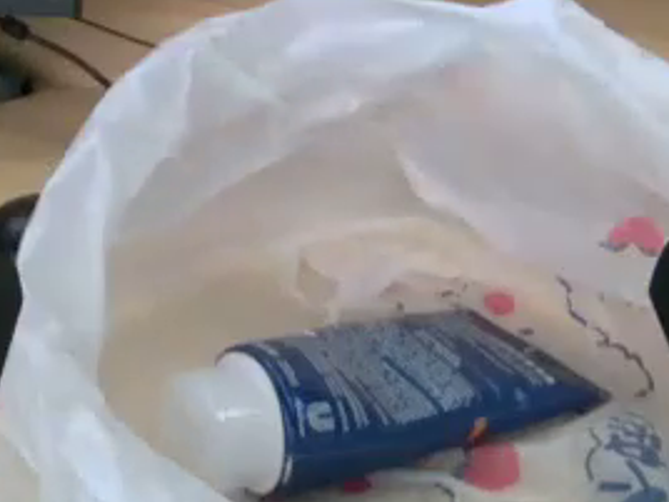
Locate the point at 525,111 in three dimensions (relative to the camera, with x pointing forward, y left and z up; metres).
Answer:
(0.386, -0.086, 0.063)

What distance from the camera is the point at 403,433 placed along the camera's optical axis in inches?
12.06

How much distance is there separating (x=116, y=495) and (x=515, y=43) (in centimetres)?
25.6

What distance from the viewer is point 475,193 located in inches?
16.94

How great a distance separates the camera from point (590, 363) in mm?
393

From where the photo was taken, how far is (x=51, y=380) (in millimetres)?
228

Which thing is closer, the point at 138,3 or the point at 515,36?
the point at 515,36

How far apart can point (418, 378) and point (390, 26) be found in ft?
0.483

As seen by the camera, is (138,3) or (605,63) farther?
(138,3)

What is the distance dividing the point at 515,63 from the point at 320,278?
0.148 m

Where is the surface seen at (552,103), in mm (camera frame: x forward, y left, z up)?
(379, -97, 65)

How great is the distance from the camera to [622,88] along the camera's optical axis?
365 millimetres

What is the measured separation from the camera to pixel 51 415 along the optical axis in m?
0.227

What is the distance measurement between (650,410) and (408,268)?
0.147 metres

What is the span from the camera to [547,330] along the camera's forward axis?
1.374 ft

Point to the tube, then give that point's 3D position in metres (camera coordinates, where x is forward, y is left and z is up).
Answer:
(385, 395), at (0.316, -0.019, -0.057)

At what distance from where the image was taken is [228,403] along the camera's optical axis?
0.285 m

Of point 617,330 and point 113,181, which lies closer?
point 113,181
